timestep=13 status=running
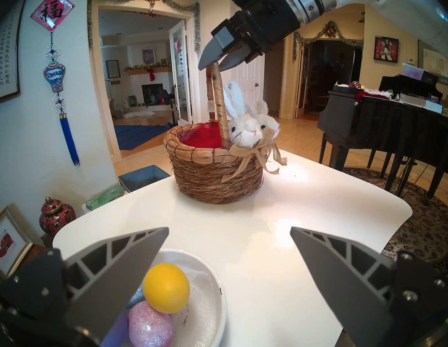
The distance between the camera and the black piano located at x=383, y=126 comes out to 948 millimeters.
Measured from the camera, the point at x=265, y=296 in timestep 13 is 211 millimeters away.
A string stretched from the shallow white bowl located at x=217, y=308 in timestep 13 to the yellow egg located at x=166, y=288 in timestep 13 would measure 56 millimeters.
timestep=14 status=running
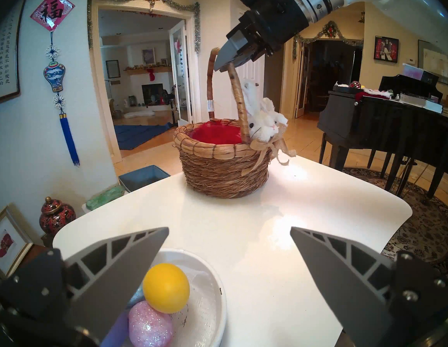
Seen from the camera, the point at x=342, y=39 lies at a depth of 3321 millimeters.
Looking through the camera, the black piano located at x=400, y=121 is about 850 millimeters away.
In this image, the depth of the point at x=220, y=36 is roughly 2745 millimeters.
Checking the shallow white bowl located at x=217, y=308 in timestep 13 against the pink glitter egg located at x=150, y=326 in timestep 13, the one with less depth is the pink glitter egg.
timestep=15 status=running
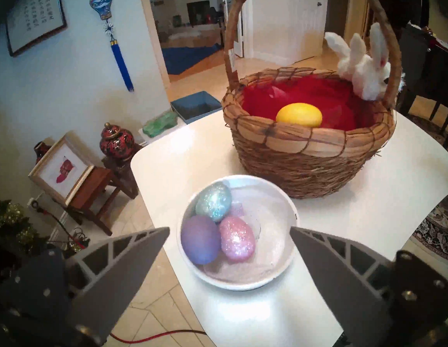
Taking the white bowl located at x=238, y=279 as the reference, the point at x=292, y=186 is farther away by 75 millimeters.
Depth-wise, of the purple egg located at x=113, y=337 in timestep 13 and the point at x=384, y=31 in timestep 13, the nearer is the purple egg located at x=113, y=337 in timestep 13.
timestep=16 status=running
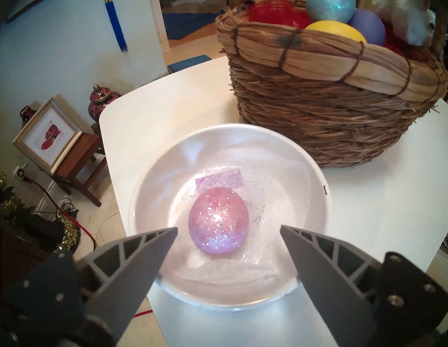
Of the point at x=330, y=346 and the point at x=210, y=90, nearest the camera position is the point at x=330, y=346.
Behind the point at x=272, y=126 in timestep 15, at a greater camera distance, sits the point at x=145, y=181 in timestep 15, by 140 millimeters.
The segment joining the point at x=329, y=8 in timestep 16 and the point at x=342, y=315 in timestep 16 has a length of 196 millimeters.
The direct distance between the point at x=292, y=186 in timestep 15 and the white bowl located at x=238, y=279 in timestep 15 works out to 140 millimeters.
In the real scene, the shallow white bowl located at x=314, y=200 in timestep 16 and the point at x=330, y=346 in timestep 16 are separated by 109 millimeters, point to point.
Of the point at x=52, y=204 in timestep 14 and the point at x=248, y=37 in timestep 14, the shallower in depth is the point at x=248, y=37 in timestep 14.
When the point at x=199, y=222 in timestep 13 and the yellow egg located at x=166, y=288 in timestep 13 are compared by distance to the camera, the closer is the yellow egg located at x=166, y=288 in timestep 13.
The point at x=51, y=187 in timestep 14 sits 1045 millimeters from the camera.
